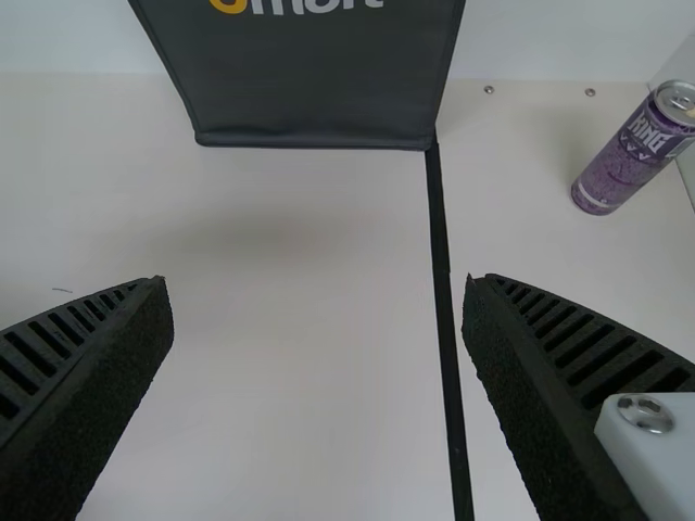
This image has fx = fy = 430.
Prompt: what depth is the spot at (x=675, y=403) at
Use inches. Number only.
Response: 2.5

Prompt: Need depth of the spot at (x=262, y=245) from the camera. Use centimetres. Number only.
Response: 47.9

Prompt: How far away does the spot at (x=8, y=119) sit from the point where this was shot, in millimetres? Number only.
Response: 550

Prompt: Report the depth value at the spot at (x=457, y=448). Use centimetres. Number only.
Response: 39.4

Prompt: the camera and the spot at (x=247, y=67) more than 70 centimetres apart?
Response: No

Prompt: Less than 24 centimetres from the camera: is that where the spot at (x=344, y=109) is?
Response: No

